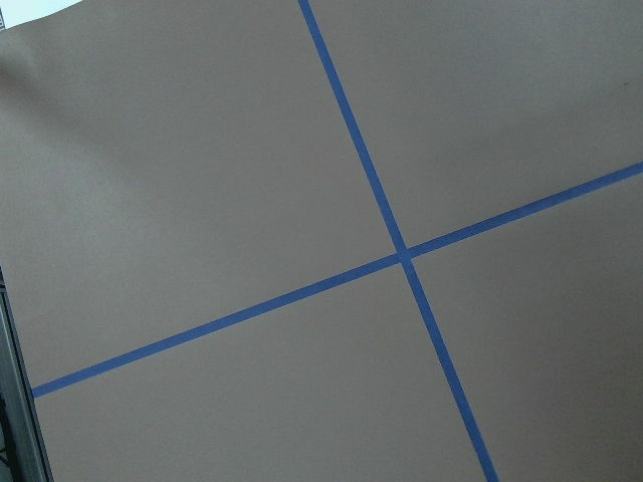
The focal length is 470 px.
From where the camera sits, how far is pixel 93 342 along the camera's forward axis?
465 millimetres

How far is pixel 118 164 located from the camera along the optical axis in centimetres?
48.8

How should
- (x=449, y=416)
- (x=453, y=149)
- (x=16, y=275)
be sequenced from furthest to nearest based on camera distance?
(x=16, y=275) → (x=453, y=149) → (x=449, y=416)

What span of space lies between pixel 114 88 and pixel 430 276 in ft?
1.263

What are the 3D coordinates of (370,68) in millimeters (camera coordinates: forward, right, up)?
(473, 49, 177)

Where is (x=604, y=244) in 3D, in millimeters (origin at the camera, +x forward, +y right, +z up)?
(426, 258, -1)

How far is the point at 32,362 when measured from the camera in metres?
0.469

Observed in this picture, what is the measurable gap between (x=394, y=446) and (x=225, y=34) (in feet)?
1.458

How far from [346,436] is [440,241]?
20.0 cm

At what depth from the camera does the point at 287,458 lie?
431 mm

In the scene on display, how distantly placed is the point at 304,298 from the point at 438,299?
0.412 feet

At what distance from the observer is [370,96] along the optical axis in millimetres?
469

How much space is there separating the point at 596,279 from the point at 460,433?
0.607 ft

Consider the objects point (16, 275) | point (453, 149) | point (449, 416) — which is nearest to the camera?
point (449, 416)

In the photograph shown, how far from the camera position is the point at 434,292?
17.19 inches

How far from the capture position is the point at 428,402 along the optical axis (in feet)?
1.390

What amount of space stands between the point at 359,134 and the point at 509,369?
262 mm

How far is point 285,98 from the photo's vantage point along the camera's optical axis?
1.569 feet

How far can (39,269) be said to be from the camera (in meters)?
0.481

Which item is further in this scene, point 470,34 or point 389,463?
point 470,34

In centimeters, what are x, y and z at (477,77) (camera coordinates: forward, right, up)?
(46.0, 15.3, 16.3)

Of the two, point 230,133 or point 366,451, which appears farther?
point 230,133

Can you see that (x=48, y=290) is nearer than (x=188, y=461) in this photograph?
No
